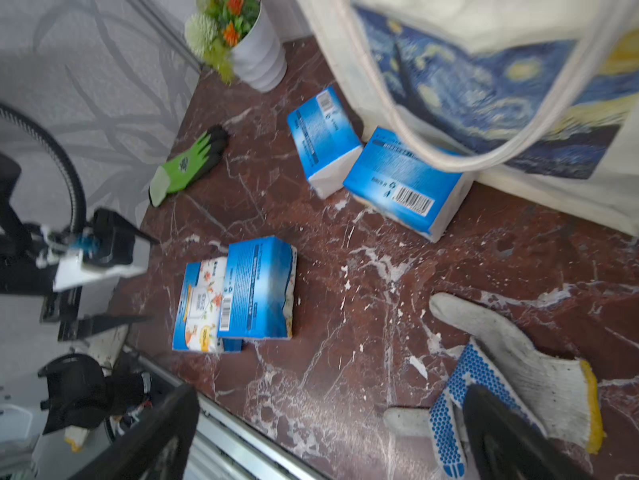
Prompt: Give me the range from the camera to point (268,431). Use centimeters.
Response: 38.7 centimeters

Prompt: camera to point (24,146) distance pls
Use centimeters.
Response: 57.4 centimeters

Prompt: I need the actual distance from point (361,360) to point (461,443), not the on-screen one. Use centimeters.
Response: 13.3 centimeters

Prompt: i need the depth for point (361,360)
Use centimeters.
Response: 35.5 centimeters

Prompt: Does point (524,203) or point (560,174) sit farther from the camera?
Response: point (524,203)

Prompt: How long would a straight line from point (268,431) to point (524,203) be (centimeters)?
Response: 44.3 centimeters

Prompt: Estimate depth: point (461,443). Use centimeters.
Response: 28.3 centimeters

